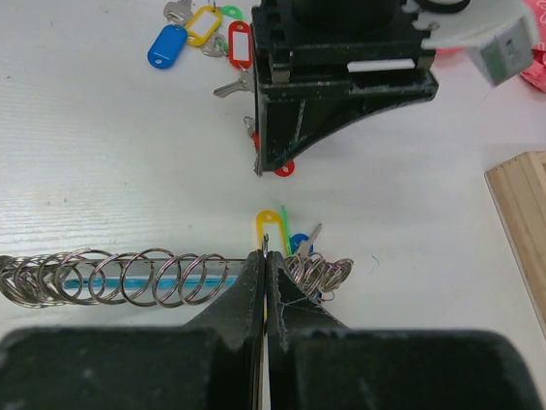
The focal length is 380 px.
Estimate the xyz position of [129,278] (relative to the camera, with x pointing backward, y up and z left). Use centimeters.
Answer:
(-24.3, -4.8, 9.3)

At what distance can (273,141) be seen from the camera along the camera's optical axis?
0.24 m

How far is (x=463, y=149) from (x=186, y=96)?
0.986 ft

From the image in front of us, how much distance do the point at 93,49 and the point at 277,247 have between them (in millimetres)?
212

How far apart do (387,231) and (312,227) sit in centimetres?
7.6

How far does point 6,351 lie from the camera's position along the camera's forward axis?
3.2cm

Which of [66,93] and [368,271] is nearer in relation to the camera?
[66,93]

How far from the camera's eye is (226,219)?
28.8 centimetres

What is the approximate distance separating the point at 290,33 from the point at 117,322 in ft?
0.66

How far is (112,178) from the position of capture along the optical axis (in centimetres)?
26.8

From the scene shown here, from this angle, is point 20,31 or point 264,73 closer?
point 264,73

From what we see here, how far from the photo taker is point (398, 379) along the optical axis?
0.101ft

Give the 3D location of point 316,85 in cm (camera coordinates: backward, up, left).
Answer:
(-19.8, 6.2, -2.3)

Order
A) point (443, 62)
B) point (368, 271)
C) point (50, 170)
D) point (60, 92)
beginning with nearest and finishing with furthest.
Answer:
1. point (50, 170)
2. point (60, 92)
3. point (368, 271)
4. point (443, 62)

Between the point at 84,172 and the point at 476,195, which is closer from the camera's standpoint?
the point at 84,172

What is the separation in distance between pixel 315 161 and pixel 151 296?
17.8cm

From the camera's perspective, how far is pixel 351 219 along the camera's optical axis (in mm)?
329

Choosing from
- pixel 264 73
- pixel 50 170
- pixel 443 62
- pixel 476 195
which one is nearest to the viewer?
pixel 264 73

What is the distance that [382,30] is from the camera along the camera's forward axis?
194 mm

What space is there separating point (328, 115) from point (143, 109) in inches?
5.86

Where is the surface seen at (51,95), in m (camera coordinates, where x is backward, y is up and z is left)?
(-0.273, 0.080, 0.161)

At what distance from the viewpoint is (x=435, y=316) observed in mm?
326

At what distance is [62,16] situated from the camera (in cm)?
29.8
